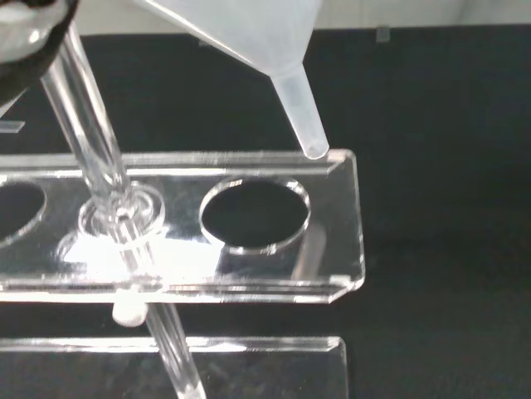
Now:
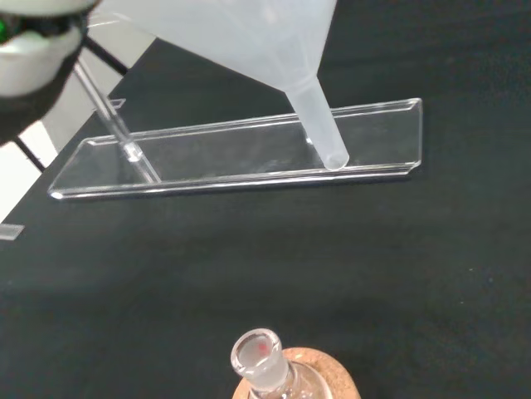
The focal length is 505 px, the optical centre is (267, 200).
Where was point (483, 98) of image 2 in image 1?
[421, 344]
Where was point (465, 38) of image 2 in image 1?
[387, 228]
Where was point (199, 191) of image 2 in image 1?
out of view
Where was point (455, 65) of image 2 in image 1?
[378, 274]
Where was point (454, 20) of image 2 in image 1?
[369, 194]
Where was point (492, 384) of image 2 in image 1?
out of view
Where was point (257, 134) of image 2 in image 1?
[105, 369]
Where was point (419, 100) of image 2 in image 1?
[339, 338]
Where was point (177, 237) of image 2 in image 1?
out of view
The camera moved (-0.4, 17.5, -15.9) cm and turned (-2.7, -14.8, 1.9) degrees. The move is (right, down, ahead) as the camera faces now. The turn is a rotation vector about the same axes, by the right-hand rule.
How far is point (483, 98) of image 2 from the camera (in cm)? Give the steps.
Match in image 1: (421, 344)
Lens distortion: small
Corrected for the turn = (421, 344) rotated by (2.7, 14.8, -1.9) degrees = (581, 327)
Disparity in y = 327 - 98 = 229 px
Pixels from centre = 327 - 200 = 127 px
Depth = (focal length × move down - pixels from centre × move ahead) / disparity = (505 × 17.5 - 127 × (-15.9)) / 229 = (8837.5 - (-2019.3)) / 229 = 10856.8 / 229 = 47.4 cm
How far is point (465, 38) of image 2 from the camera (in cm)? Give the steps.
Match in image 1: (387, 228)
Lens distortion: small
Corrected for the turn = (387, 228) rotated by (2.7, 14.8, -1.9) degrees = (538, 199)
Disparity in y = 199 - 38 = 161 px
Pixels from centre = 199 - 200 = -1 px
Depth = (focal length × move down - pixels from centre × move ahead) / disparity = (505 × 17.5 - (-1) × (-15.9)) / 161 = (8837.5 - 15.9) / 161 = 8821.6 / 161 = 54.8 cm
